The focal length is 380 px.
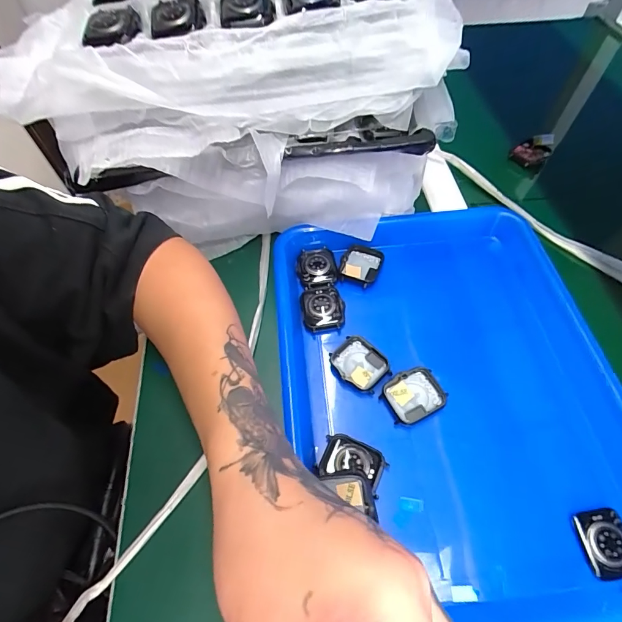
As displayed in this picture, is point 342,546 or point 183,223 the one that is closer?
point 342,546

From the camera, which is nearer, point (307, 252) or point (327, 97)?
point (327, 97)

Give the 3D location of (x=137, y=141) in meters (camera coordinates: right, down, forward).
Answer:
(-0.133, -0.130, 0.293)

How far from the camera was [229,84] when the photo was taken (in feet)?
0.895

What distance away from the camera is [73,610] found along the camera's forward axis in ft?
0.770

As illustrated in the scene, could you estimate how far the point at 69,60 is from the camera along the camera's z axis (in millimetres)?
257

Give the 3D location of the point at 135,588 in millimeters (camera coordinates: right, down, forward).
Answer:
(-115, 183, 251)

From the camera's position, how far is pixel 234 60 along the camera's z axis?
0.887 ft

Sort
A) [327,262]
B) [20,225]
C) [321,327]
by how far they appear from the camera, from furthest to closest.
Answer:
[327,262]
[321,327]
[20,225]

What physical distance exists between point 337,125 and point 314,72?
1.66 inches

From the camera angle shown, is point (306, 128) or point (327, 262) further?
point (327, 262)

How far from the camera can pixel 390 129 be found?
1.033ft

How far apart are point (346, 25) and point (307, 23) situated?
1.07 inches

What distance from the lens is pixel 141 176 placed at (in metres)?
0.318

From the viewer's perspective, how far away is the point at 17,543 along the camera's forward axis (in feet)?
0.938

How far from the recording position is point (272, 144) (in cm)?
30.5

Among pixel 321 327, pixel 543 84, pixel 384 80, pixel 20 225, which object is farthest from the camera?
pixel 543 84

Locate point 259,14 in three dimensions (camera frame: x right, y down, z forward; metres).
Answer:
(-0.036, -0.208, 0.267)

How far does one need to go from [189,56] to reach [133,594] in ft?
1.192

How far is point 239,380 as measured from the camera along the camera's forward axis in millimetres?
205

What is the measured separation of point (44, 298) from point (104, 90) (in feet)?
0.485

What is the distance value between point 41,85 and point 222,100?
0.123m

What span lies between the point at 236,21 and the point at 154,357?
0.250 metres
